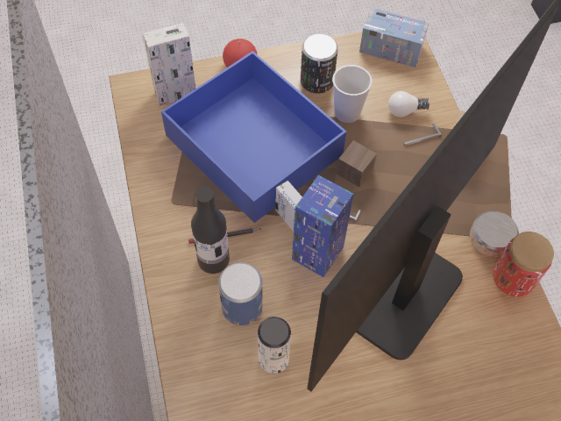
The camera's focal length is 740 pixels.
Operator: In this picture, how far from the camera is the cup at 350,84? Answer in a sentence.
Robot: The cup at 350,84 appears at a camera distance of 153 centimeters.
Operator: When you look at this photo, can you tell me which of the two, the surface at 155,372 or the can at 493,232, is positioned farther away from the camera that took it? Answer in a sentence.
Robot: Comparing the surface at 155,372 with the can at 493,232, the object at greater depth is the surface at 155,372.
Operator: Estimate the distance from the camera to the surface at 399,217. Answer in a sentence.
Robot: Along the camera's viewing axis, the surface at 399,217 is 91 centimeters out.
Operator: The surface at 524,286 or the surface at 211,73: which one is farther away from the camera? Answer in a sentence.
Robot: Of the surface at 524,286 and the surface at 211,73, the more distant from the viewpoint is the surface at 211,73.
